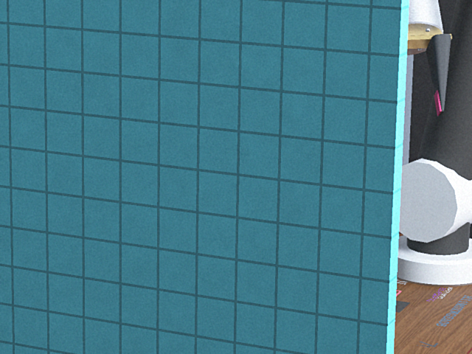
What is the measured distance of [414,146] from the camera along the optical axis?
3714 millimetres

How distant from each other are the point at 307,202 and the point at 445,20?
2.35 m

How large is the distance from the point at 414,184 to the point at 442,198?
43mm

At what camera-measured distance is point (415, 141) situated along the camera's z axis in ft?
12.17

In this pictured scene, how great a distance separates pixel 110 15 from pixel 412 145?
239.5 cm

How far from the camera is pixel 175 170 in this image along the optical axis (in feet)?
4.56

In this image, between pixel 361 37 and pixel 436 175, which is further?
pixel 436 175

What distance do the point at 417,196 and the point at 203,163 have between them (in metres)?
0.65

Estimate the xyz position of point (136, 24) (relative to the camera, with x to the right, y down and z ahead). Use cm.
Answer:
(-9.0, -13.8, 137.6)

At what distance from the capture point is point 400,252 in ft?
6.58

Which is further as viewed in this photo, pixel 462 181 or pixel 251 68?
pixel 462 181

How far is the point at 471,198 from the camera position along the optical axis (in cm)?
197.7

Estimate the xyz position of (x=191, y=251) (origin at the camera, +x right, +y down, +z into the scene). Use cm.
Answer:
(-4.1, 6.8, 140.1)

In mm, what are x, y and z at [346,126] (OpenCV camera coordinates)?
(95, -44, 1313)

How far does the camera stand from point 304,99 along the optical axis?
1.32 meters

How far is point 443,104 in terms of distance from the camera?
1705mm

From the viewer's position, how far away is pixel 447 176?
1.95 meters

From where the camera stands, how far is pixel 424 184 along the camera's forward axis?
196.4 cm

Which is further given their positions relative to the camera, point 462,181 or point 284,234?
point 462,181

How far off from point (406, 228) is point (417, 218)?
2.1 cm

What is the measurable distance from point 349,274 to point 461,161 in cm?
65.6
